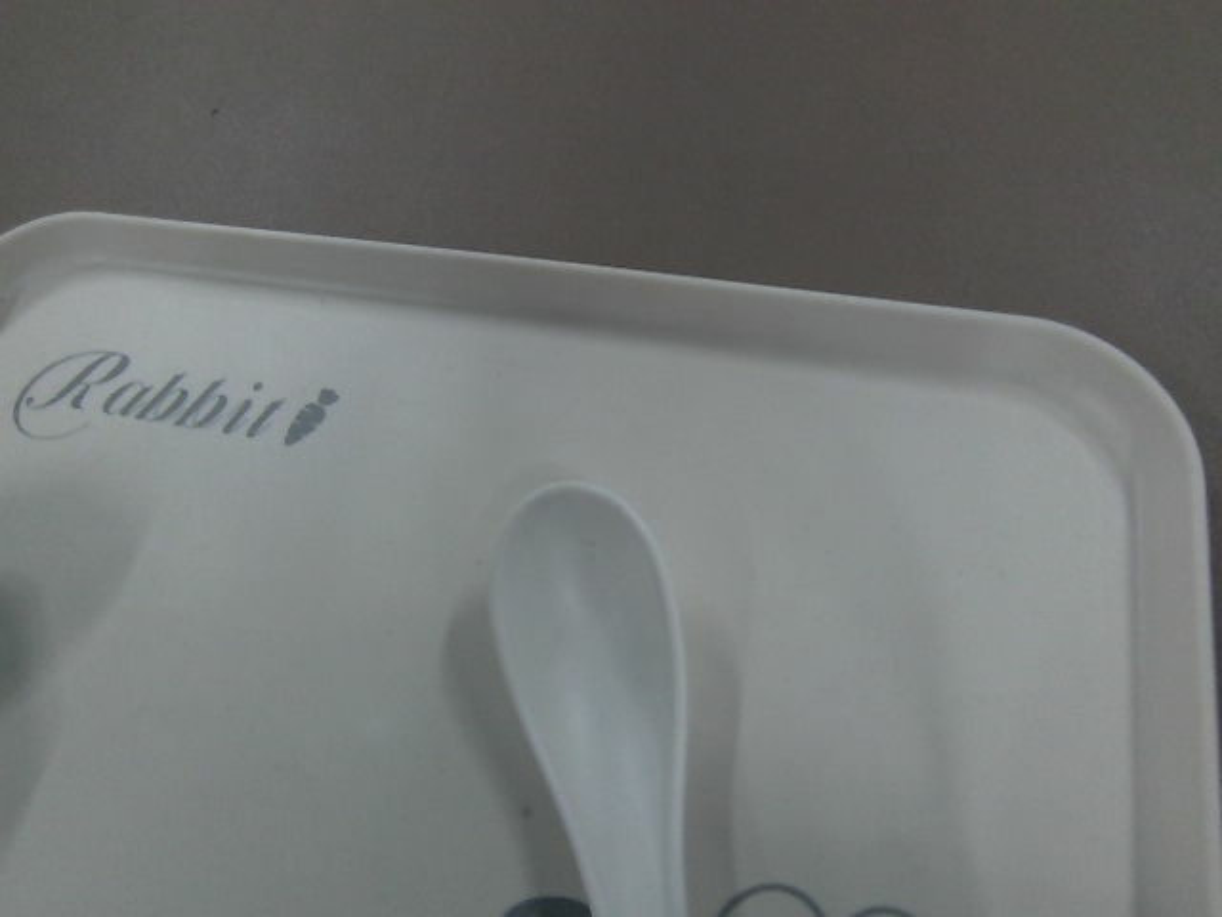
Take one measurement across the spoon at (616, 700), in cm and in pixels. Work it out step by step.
Physical size ≈ 3.3 cm
Opposite edges: (520, 714), (685, 691)
Size in the image = √((685 − 520)² + (714 − 691)²) = 167 px
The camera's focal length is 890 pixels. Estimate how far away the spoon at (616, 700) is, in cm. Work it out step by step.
Depth = focal length × physical size / size in the image = 890 × 3.3 / 167 = 17.6 cm
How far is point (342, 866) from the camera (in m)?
0.173
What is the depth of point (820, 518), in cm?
19.2
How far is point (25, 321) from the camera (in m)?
0.243
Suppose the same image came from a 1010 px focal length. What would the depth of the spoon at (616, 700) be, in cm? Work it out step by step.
Depth = focal length × physical size / size in the image = 1010 × 3.3 / 167 = 20.0 cm
